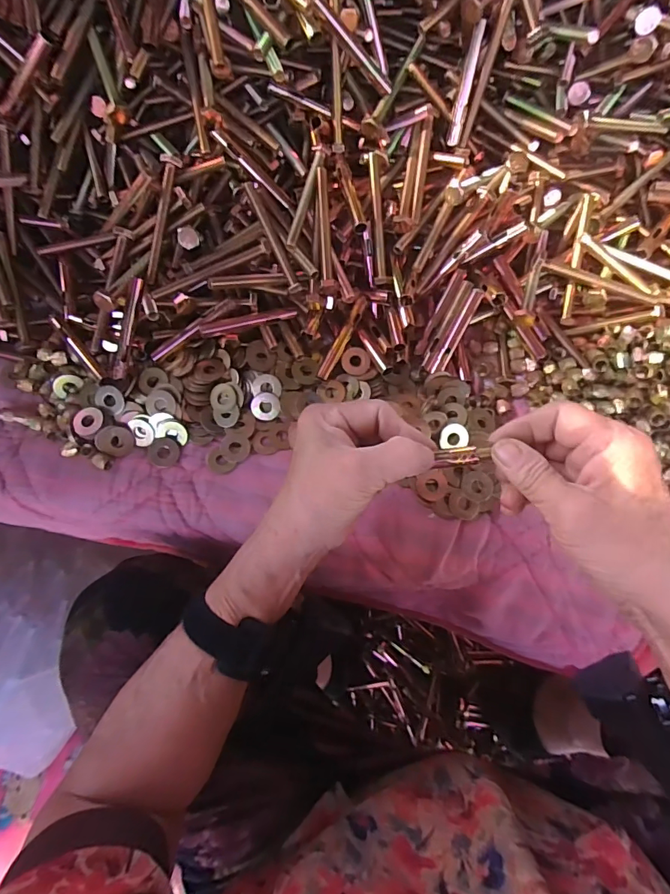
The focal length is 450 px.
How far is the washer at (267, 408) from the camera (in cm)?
38.5
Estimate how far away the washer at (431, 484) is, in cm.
36.3
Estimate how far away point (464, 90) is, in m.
0.371
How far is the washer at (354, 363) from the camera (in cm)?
39.2
